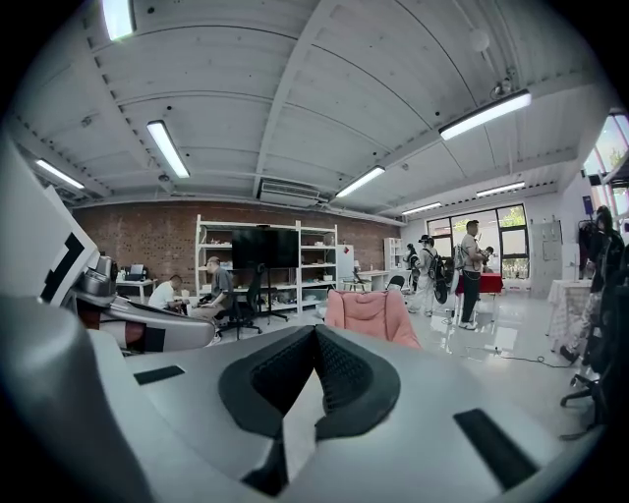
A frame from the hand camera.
the armchair at (369, 312) depth from viewpoint: 1.10 metres
distant one of the spot at pixel (267, 219), the spot at pixel (421, 165): The spot at pixel (267, 219)
camera depth of the spot at pixel (383, 318): 1.05 metres
the spot at pixel (267, 219) ↔ the armchair at (369, 312) distance: 3.03 metres
depth to the spot at pixel (373, 254): 4.73 metres
the spot at pixel (421, 165) to the spot at pixel (373, 254) straight line: 3.06 metres
